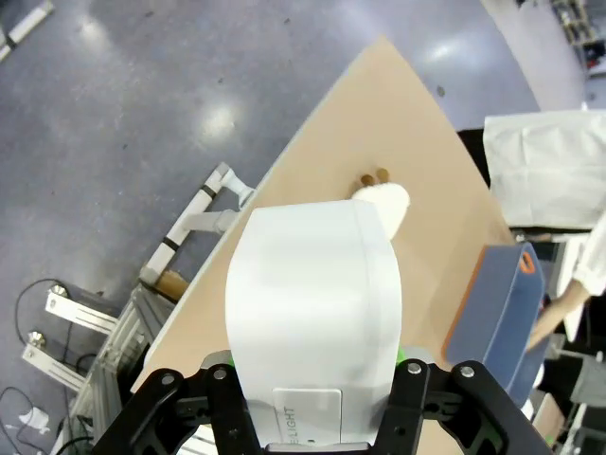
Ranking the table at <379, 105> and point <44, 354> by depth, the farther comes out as point <44, 354>.
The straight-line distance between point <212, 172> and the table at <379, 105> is 88 centimetres.
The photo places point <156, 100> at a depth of 110 centimetres.
